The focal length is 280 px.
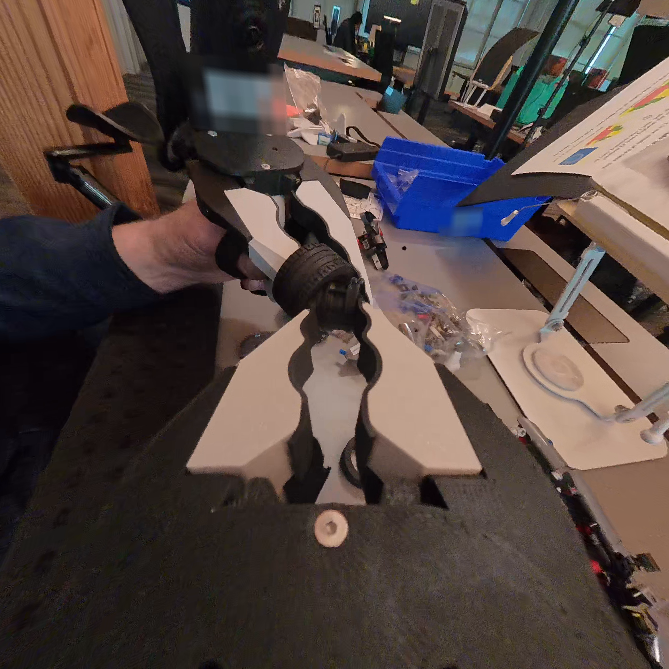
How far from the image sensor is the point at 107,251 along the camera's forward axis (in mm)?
237

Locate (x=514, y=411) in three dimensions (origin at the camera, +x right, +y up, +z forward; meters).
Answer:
(0.201, -0.086, 0.313)

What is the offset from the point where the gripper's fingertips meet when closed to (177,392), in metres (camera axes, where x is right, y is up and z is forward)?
(-0.131, -0.063, 0.081)

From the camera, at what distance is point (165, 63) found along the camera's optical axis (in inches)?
37.73

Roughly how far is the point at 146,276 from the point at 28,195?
1.695 feet

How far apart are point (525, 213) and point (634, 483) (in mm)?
478

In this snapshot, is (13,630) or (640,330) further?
(640,330)

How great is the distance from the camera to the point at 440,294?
0.41 m

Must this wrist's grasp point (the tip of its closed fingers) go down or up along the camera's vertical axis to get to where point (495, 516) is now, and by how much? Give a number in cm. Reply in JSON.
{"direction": "down", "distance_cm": 5.0}

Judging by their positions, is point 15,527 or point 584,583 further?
point 15,527

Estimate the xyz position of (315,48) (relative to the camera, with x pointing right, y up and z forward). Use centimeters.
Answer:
(-11.9, 176.3, 172.9)

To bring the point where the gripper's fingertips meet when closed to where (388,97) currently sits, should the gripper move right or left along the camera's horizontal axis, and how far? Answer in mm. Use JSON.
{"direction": "right", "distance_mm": 242}

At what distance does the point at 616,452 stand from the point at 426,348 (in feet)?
0.72

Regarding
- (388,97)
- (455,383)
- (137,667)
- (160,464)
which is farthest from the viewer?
(388,97)

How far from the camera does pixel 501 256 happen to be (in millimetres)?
563

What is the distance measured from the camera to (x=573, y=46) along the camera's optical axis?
4.94 meters

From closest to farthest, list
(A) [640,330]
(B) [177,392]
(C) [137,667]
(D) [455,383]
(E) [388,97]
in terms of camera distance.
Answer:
(C) [137,667] < (D) [455,383] < (B) [177,392] < (A) [640,330] < (E) [388,97]

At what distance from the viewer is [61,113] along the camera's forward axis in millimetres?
442

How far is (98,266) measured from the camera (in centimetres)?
24.2

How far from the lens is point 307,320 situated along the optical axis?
11.9 cm

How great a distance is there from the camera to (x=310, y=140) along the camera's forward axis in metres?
0.69

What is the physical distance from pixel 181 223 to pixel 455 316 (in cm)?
34.6

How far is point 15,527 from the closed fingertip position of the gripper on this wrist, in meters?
0.35

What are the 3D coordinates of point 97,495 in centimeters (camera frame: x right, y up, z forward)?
(-15.2, -10.3, 17.9)

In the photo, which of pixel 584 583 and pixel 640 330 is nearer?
pixel 584 583

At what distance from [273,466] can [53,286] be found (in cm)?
29.8

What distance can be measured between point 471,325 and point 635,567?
260mm
